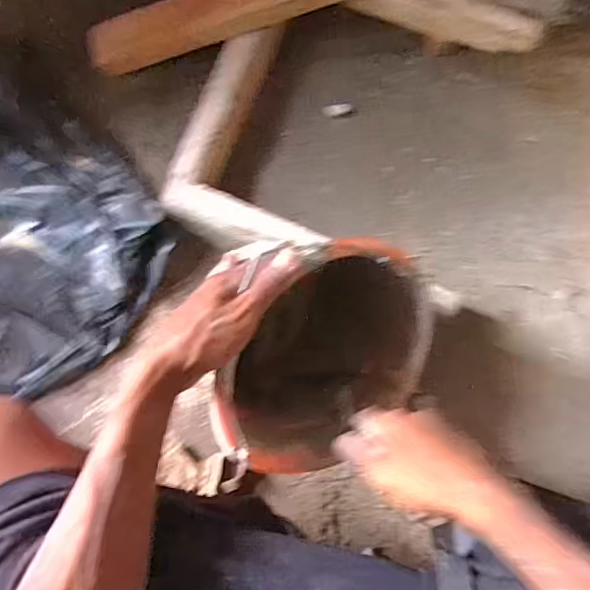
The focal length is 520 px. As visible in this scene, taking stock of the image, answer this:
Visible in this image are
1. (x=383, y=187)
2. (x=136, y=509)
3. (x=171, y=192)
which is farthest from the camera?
(x=383, y=187)

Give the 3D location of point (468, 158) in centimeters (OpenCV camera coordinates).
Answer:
(24.8, -19.5, 73.6)

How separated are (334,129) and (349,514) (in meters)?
0.500

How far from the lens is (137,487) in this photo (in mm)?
338

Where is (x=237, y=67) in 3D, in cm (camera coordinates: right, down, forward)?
(-7.1, -27.8, 63.2)

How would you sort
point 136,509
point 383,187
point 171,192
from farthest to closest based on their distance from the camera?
1. point 383,187
2. point 171,192
3. point 136,509

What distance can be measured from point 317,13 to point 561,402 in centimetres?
60.7

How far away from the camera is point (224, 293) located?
399 mm

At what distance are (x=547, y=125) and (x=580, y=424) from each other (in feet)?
1.352

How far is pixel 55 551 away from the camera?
1.003 ft

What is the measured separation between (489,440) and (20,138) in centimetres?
74.1

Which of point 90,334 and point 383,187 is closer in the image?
point 90,334

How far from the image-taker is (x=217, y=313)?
0.383 metres

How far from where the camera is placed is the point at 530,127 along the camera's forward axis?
2.364 feet

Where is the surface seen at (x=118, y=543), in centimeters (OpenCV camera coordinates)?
(-10.8, 15.3, 31.7)

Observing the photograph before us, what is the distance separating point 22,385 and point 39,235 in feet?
0.615

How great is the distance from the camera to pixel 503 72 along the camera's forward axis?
722mm

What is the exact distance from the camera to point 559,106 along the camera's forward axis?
71.2cm

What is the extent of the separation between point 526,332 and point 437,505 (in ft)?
1.349

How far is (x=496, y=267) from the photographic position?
70.4 cm

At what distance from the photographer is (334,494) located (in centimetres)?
64.5

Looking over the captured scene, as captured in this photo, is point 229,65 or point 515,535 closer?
point 515,535
